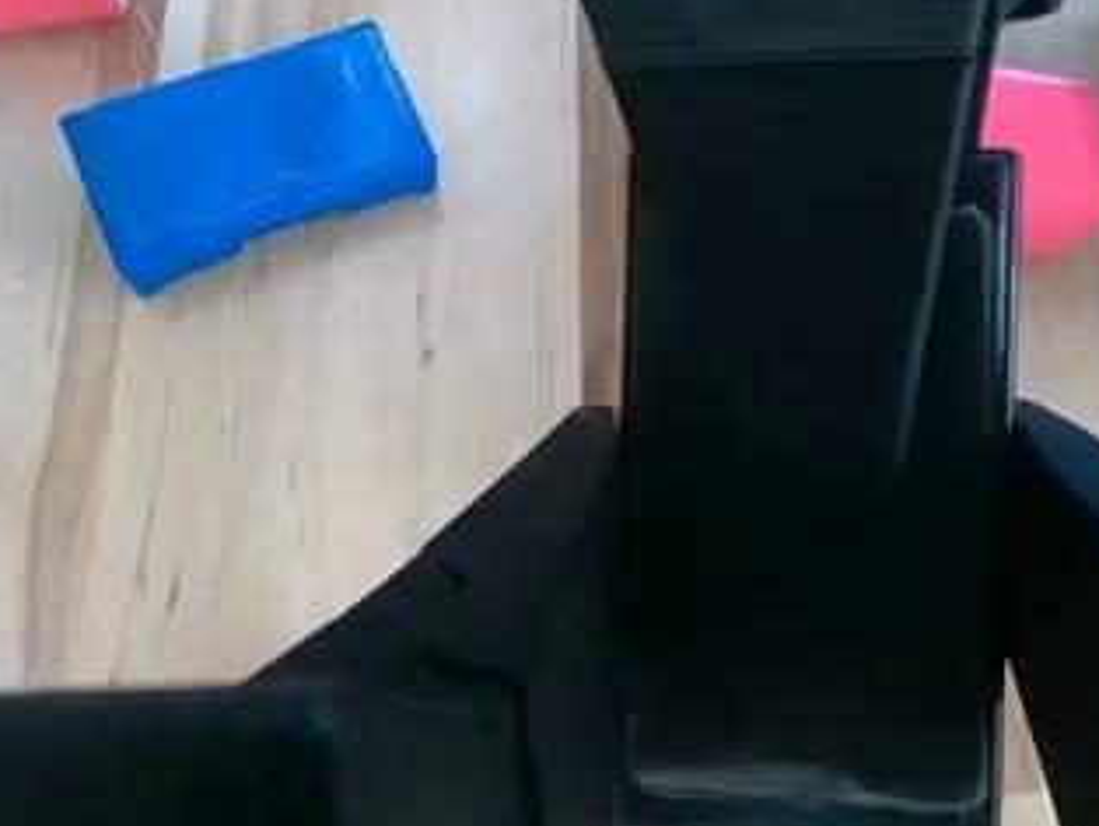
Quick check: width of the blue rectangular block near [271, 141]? Maybe 3.3 centimetres.
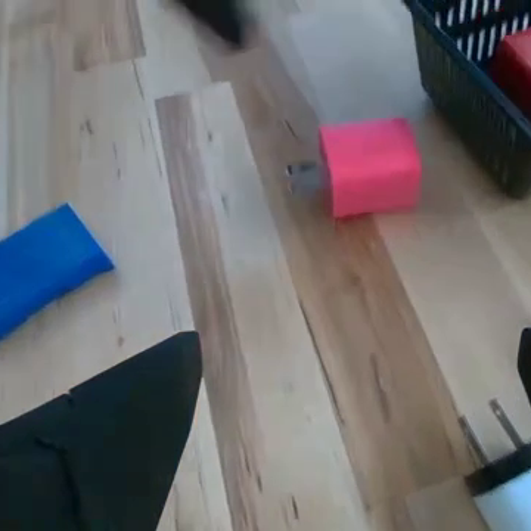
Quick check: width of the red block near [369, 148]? Maybe 3.8 centimetres.
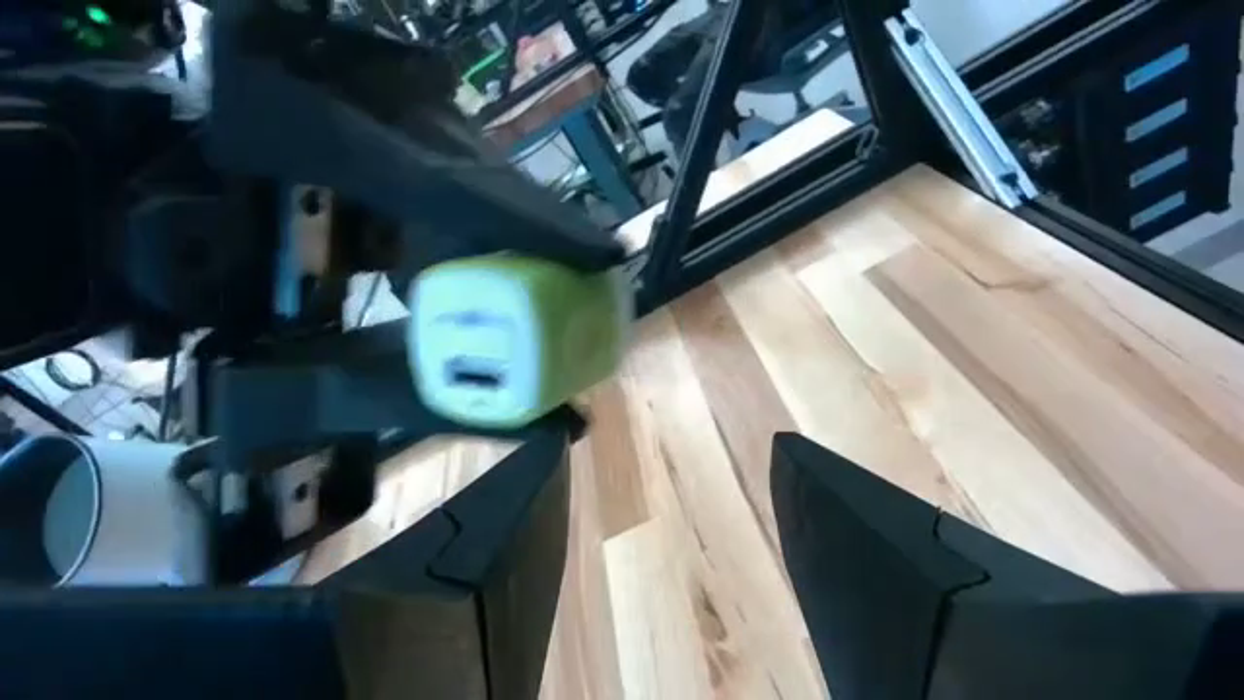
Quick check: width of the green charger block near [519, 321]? Maybe 4.3 centimetres.
